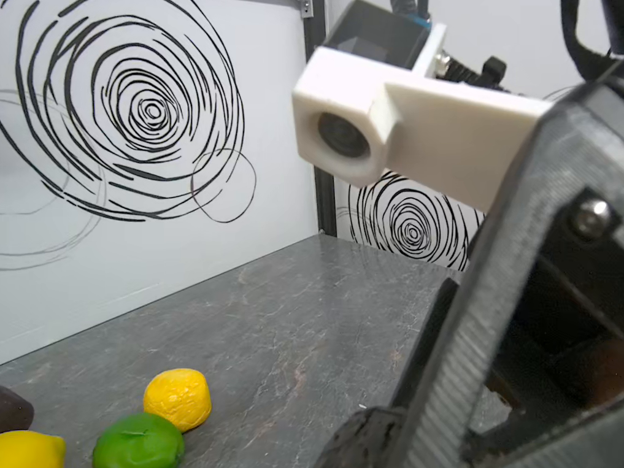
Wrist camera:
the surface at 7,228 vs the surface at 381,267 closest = surface at 7,228
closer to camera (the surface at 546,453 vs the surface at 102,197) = surface at 546,453
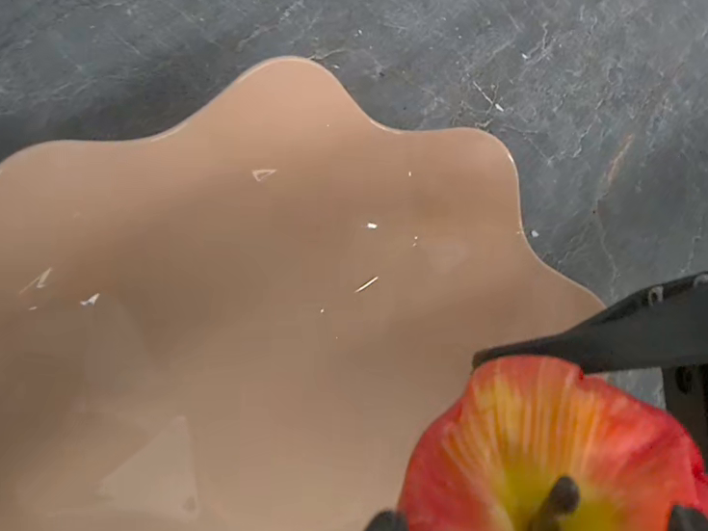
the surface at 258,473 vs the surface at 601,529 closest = surface at 601,529
